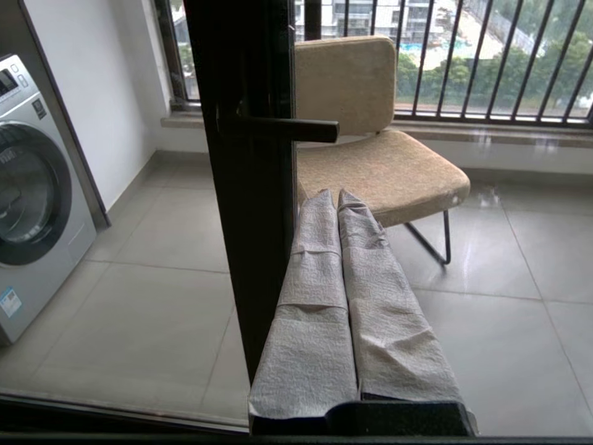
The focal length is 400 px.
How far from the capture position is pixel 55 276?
151.6cm

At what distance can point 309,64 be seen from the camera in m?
1.54

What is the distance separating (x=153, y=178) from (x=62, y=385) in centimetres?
114.0

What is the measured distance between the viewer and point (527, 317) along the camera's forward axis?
57.49 inches

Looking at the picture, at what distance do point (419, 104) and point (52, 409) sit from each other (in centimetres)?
195.4

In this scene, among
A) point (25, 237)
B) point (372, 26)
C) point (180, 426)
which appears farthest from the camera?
point (372, 26)

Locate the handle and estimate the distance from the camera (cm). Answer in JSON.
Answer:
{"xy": [288, 128], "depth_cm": 36.6}

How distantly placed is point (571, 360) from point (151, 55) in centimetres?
216.4

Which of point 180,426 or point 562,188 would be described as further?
point 562,188

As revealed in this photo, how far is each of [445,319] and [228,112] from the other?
1.31m

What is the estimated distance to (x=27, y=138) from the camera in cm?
132.6

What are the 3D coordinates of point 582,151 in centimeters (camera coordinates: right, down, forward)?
(140.9, -35.2, 197.6)

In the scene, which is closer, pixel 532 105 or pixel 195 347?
pixel 195 347

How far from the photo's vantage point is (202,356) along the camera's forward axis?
1360mm

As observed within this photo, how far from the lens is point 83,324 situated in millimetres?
1464

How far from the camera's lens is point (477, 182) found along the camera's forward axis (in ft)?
6.79

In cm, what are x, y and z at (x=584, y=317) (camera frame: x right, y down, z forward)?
(105.0, 34.6, 145.1)

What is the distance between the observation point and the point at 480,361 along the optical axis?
4.349ft
